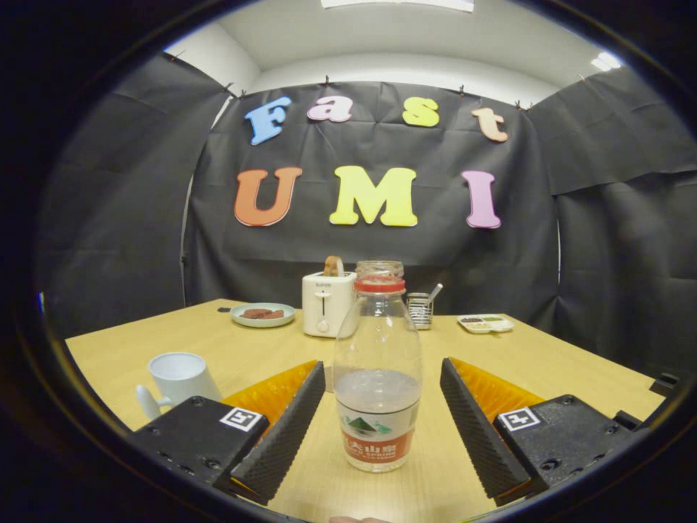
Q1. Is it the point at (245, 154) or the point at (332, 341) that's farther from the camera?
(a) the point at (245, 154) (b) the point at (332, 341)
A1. a

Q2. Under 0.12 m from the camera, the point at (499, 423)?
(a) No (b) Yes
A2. b

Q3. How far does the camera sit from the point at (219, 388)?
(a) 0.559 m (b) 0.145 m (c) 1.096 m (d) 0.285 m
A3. d

